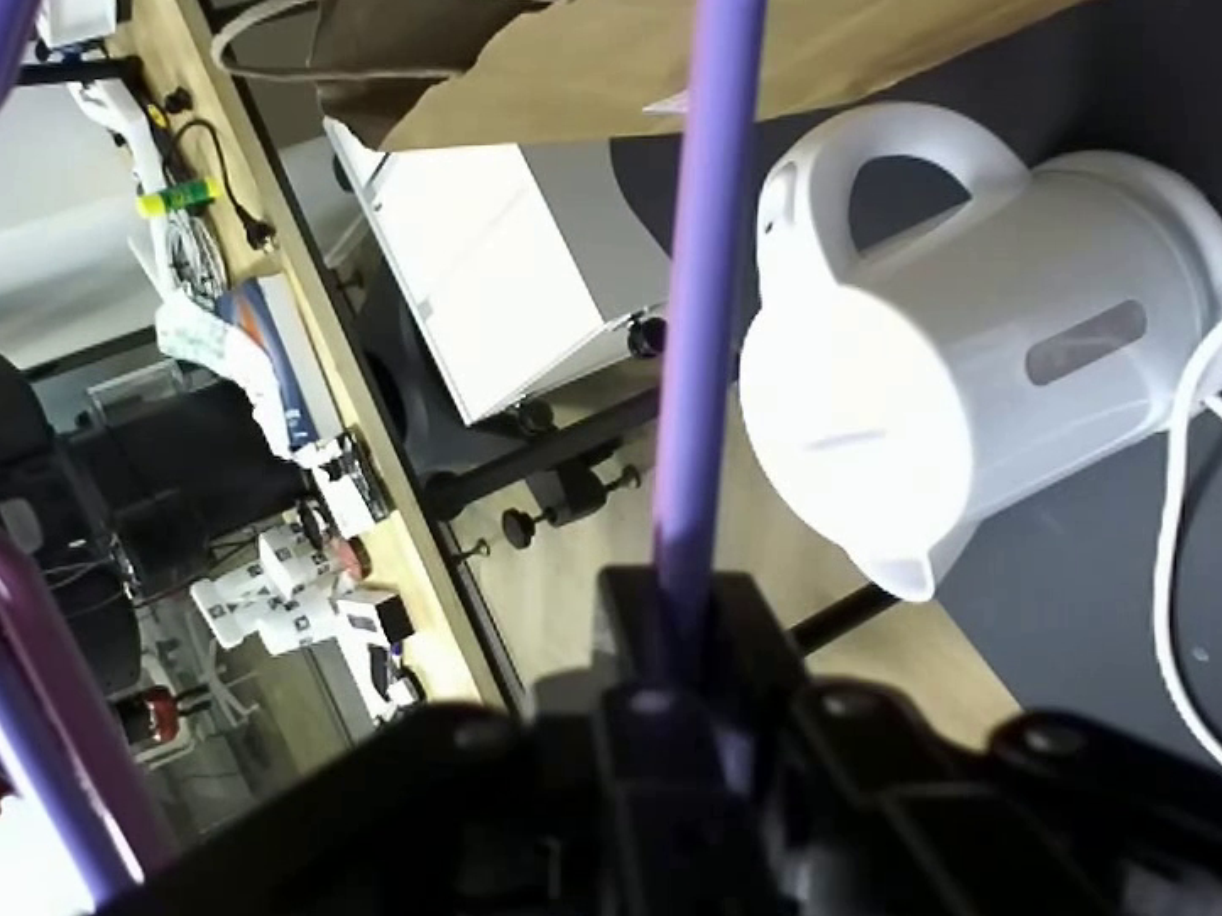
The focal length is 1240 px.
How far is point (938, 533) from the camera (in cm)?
49.1
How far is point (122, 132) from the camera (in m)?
1.87
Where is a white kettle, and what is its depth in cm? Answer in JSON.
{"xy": [960, 360], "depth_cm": 46.3}
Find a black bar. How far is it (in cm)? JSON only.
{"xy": [607, 425], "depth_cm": 197.5}
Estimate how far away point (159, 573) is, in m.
1.81
